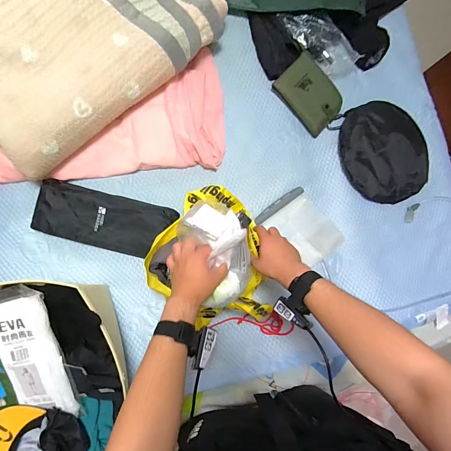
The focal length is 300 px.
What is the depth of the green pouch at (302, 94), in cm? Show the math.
Opposite edges: (287, 68), (332, 121)
Real span ≈ 19.1 cm
Span in pixels = √((332 - 287)² + (121 - 68)²) = 70 px
Distance = focal length · real span / span in pixels = 300 · 19.1 / 70 = 81.9 cm
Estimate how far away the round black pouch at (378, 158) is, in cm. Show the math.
Opposite edges: (382, 100), (382, 204)
Real span ≈ 29.7 cm
Span in pixels = 204 - 100 = 104 px
Distance = focal length · real span / span in pixels = 300 · 29.7 / 104 = 85.7 cm
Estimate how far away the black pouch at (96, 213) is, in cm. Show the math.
Opposite edges: (41, 183), (178, 218)
Real span ≈ 34.8 cm
Span in pixels = √((178 - 41)² + (218 - 183)²) = 141 px
Distance = focal length · real span / span in pixels = 300 · 34.8 / 141 = 74.0 cm
